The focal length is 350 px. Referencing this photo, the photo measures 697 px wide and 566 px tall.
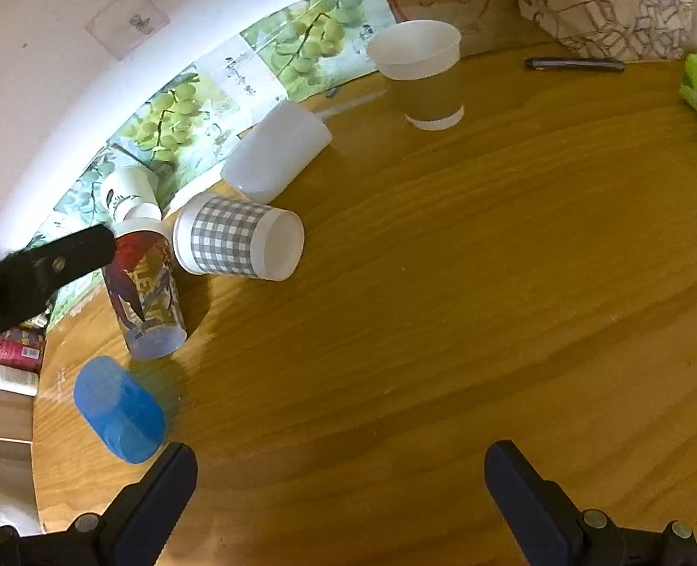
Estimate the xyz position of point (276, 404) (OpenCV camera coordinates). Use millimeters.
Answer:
(-52, 86, 239)

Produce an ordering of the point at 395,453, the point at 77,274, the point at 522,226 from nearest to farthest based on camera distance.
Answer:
the point at 77,274 < the point at 395,453 < the point at 522,226

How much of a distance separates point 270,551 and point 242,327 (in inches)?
6.97

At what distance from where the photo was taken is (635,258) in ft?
0.60

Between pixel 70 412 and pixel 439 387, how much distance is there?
0.47m

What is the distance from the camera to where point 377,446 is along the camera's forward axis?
203 millimetres

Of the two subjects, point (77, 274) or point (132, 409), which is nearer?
point (77, 274)

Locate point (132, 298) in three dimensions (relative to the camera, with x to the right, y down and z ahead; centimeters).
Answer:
(-17.9, 0.6, 25.7)

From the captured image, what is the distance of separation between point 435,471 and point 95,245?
211mm

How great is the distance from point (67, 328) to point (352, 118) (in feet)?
1.65

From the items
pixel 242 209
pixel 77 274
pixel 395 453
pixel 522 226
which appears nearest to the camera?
pixel 77 274

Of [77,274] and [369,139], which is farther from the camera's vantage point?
[369,139]

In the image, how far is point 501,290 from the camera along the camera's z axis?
211 millimetres

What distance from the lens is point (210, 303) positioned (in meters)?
0.30

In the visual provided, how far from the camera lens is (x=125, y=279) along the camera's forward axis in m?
0.26

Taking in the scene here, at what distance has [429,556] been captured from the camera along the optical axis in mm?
162

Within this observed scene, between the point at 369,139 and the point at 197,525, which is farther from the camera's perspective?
the point at 369,139

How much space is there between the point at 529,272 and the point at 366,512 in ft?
0.61

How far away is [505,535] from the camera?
0.498 ft

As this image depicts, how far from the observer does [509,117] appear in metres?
0.26

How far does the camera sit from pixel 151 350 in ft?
0.90

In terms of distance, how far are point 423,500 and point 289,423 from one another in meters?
0.11

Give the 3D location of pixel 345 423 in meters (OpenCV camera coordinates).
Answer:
(-0.002, 0.090, 0.215)
